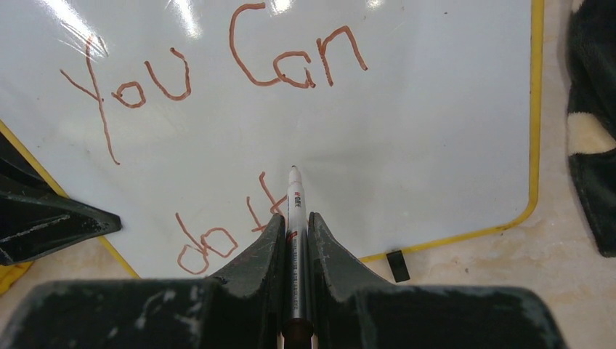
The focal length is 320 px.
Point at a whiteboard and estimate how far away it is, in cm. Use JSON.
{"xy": [368, 91], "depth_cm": 20.1}
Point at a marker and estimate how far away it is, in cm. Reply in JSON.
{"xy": [298, 330], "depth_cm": 8.1}
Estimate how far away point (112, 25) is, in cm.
18.2
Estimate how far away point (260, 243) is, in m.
0.105
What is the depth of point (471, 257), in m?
0.275
